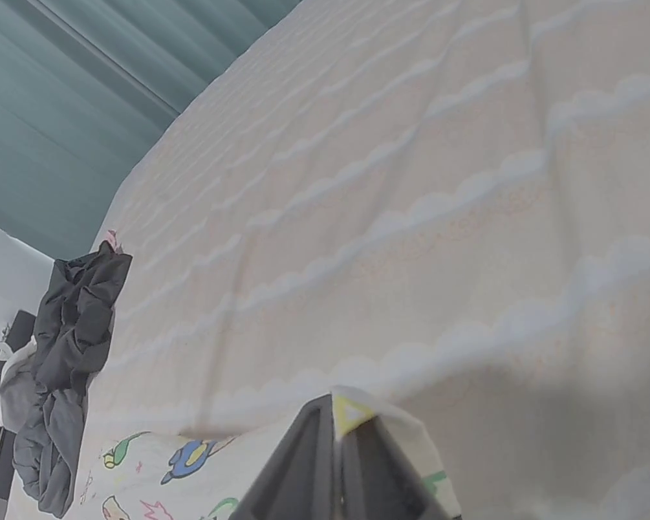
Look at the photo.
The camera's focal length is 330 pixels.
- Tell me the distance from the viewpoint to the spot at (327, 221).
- ~242 mm.
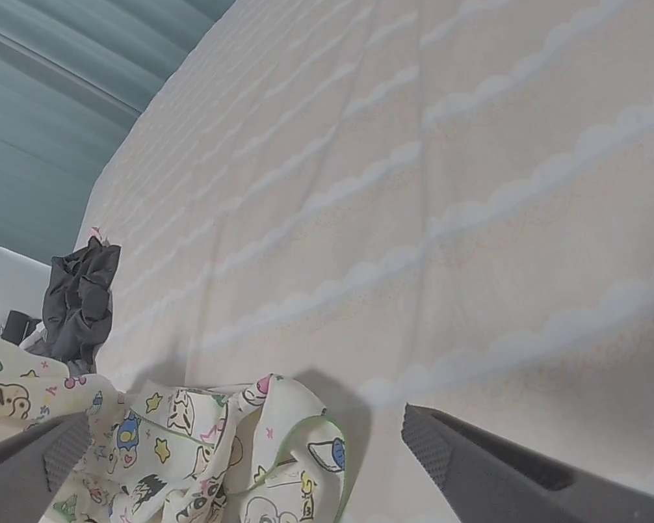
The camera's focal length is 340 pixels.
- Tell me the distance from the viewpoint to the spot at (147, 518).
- ~191 mm.
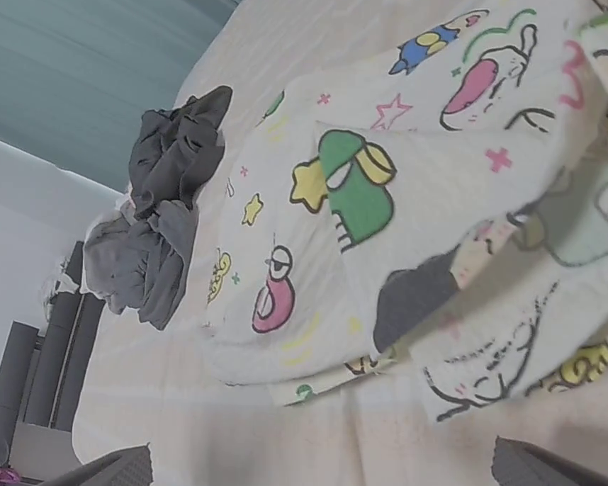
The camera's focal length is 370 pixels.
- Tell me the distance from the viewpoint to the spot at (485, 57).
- ~140 mm.
